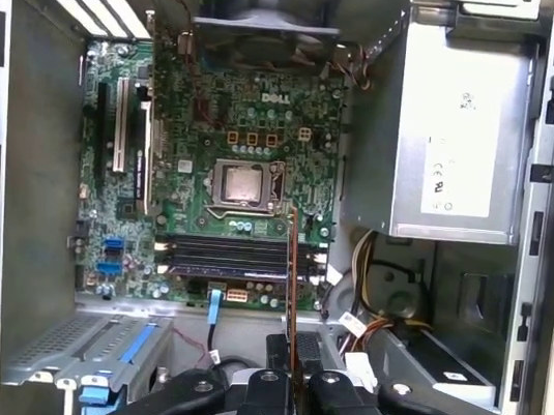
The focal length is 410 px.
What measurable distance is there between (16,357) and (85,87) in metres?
0.244

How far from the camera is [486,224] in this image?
0.260m

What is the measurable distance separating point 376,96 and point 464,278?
0.475 feet

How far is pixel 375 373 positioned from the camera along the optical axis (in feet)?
1.219

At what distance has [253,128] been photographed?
39.1 centimetres

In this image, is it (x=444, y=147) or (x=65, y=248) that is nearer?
(x=444, y=147)

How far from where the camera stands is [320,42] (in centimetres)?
26.7

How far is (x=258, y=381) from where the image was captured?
0.115 metres

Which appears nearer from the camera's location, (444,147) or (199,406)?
(199,406)

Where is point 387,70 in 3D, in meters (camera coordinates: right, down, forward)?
(0.075, -0.093, 0.286)

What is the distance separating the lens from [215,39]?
0.277 meters

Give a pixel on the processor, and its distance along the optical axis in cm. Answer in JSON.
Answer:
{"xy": [246, 181], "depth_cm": 38.8}

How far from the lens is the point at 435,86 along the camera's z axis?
0.835ft

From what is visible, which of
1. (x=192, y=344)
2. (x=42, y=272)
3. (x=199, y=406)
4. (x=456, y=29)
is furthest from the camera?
(x=192, y=344)

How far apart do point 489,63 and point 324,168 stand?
17.1 cm

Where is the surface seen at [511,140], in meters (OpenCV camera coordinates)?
(0.143, -0.041, 0.258)

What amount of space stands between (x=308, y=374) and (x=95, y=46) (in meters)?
0.372

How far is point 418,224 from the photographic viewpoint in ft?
0.844
